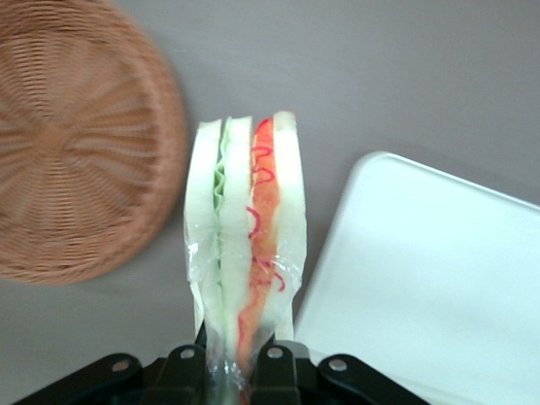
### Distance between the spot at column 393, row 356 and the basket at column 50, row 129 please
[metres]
~0.468 m

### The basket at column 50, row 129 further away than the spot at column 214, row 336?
yes

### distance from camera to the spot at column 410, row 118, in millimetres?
~412 mm

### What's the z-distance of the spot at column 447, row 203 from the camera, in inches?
~16.7 in

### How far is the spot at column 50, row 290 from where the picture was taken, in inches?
~17.3 in

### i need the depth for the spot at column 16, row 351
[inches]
~17.7 in

